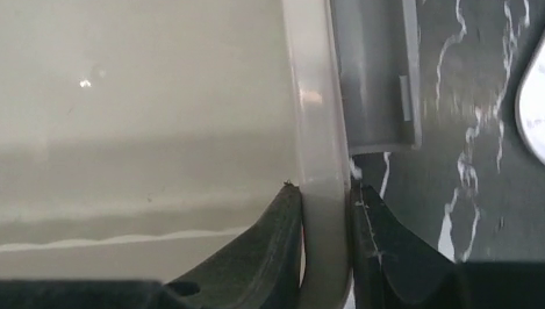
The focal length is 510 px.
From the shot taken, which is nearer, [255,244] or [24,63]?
[255,244]

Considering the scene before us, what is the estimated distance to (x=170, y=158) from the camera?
0.278 metres

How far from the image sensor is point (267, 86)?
260 mm

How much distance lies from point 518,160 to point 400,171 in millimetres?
64

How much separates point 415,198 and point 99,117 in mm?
177

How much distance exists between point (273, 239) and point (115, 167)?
0.206 metres

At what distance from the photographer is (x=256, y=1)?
258mm

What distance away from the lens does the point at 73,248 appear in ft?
0.949

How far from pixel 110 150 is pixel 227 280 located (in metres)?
0.222

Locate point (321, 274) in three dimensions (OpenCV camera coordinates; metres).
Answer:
(0.013, 0.031, 0.133)

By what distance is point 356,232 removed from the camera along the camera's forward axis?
0.339 feet

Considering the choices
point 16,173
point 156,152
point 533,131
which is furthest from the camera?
point 16,173

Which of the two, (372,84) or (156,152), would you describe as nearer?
(372,84)

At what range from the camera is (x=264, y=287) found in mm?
76

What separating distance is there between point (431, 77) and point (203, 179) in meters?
0.134

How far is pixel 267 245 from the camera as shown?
0.096 meters

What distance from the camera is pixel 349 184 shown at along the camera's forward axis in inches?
5.26

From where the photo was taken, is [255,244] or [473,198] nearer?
[255,244]

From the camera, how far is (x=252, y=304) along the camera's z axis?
0.203 ft

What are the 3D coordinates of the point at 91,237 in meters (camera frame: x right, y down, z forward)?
(-0.097, 0.044, 0.288)

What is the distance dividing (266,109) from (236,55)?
33 millimetres

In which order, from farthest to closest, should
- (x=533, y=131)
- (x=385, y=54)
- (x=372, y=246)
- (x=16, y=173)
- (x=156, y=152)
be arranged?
(x=16, y=173) → (x=156, y=152) → (x=533, y=131) → (x=385, y=54) → (x=372, y=246)

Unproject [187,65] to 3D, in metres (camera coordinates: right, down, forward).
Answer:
(-0.044, -0.047, 0.271)
